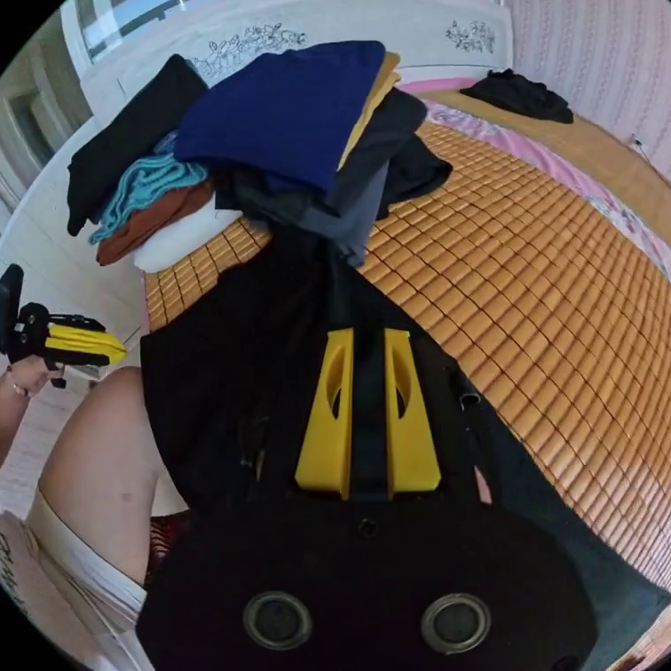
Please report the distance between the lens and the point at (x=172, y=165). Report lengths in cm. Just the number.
27.4
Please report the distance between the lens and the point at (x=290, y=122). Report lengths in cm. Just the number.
22.7
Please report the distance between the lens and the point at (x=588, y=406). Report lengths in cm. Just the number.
19.3
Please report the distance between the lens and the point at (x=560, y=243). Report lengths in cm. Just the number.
28.1
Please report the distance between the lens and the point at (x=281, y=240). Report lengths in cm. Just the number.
35.6
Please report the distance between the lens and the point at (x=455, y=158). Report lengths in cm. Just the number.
41.6
